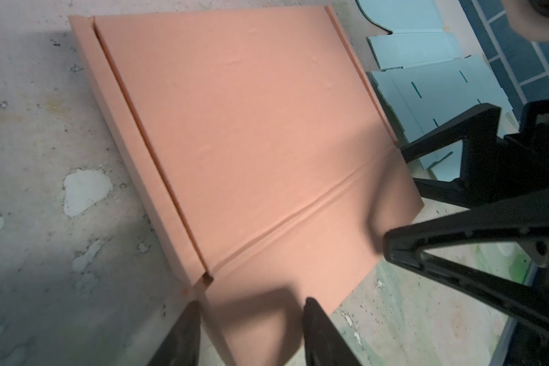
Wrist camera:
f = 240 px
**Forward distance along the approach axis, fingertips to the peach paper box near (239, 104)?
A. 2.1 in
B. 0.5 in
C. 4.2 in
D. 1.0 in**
A

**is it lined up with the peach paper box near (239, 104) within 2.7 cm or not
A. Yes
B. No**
B

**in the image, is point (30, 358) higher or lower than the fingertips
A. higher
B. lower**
B

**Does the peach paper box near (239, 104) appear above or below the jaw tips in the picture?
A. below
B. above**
B

